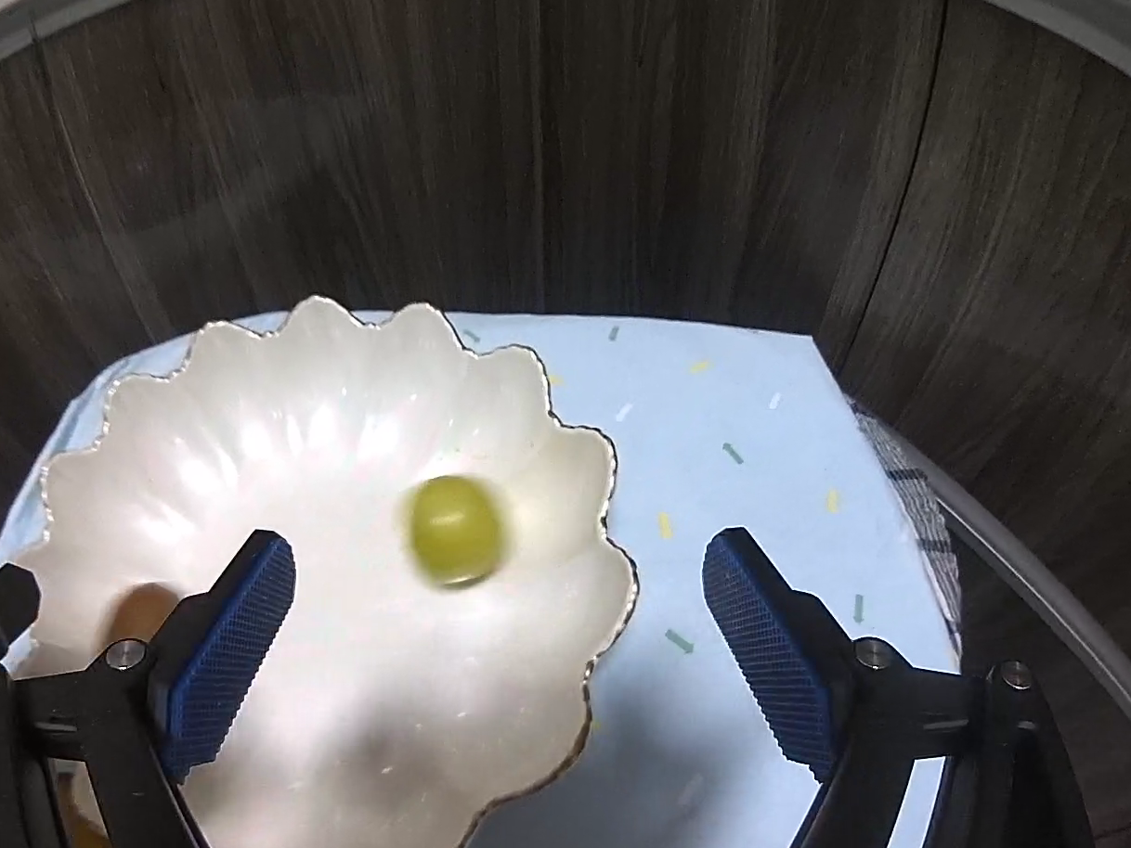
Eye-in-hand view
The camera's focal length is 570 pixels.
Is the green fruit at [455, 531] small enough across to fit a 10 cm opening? Yes.
